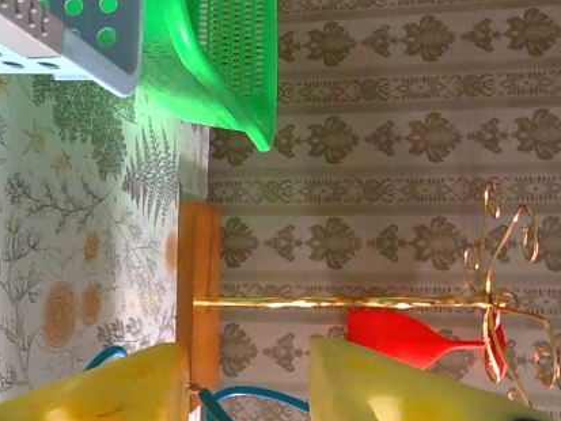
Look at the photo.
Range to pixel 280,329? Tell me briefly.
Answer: Pixel 280,329 sits 0.706 m from the camera.
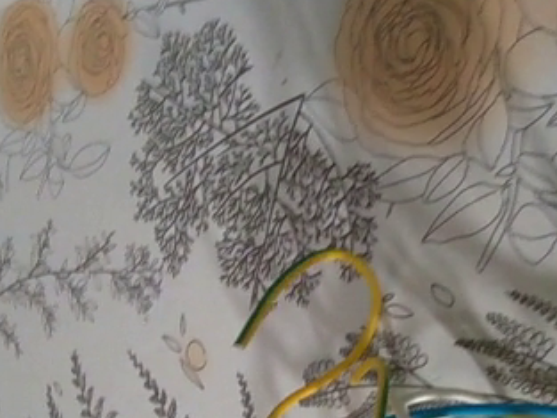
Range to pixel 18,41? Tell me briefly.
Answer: Pixel 18,41 sits 0.235 m from the camera.
